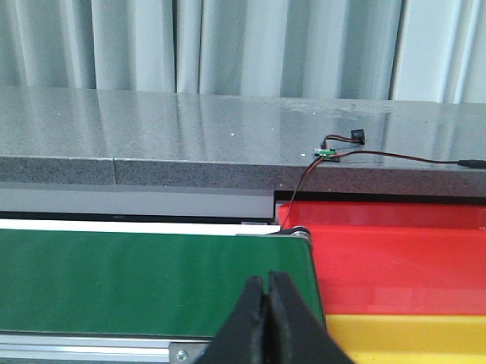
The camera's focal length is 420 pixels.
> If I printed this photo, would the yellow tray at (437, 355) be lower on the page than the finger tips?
yes
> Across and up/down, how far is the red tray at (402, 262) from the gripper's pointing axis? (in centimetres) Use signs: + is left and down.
-16.5, 19.1
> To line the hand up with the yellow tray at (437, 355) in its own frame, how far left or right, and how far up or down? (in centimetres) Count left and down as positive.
-14.7, 19.2
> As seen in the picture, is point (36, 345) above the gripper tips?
no
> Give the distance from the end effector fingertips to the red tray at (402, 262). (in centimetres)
43.7
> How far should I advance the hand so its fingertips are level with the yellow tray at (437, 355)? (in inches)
7.8
